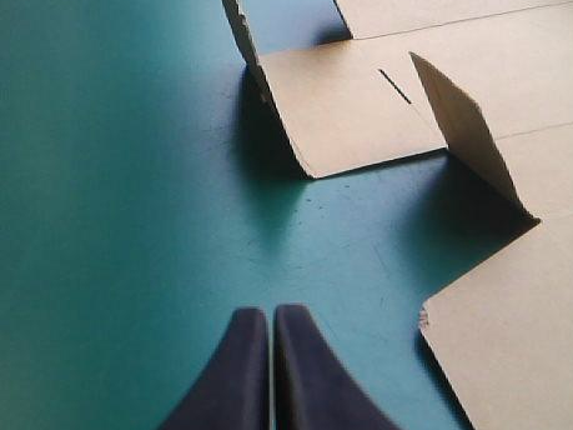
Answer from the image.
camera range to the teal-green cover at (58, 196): 16.2 in.
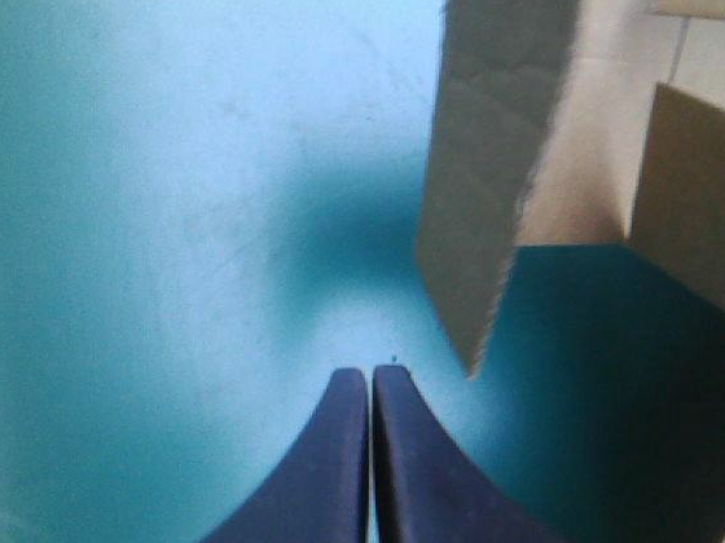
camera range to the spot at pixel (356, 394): 4.1 in.
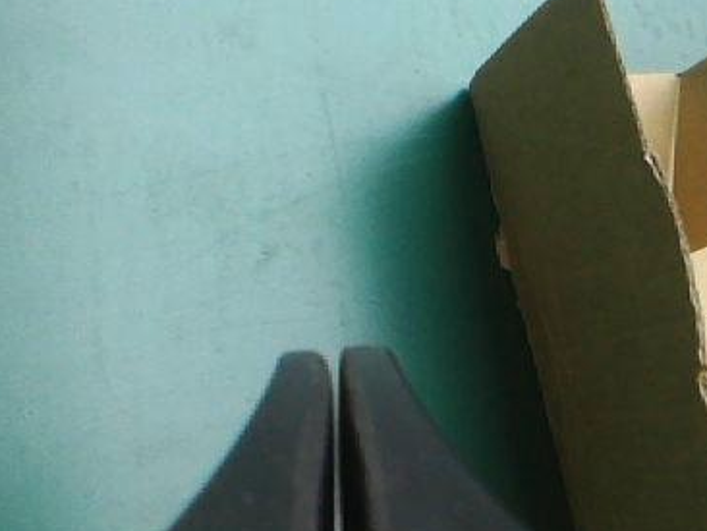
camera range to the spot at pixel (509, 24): 15.3 in.
